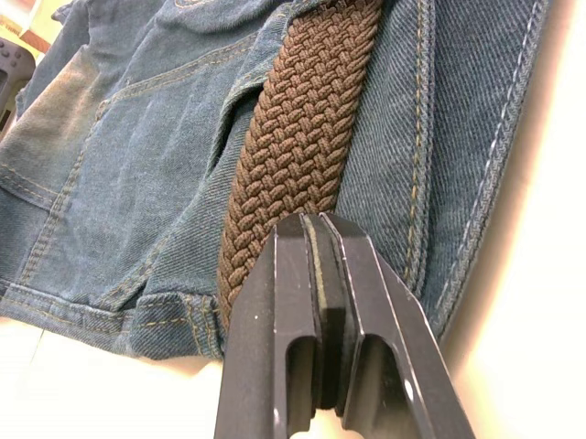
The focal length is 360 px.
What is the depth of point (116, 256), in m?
0.180
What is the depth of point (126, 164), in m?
0.208
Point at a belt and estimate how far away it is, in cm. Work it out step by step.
Location: (302, 127)
Edges: (241, 149), (341, 174)
Size in the image = √((341 - 241)² + (174 - 149)²) = 103 px
Actual size ≈ 3.3 cm
Depth = focal length · actual size / size in the image = 360 · 3.3 / 103 = 11.5 cm
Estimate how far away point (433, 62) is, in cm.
9.4
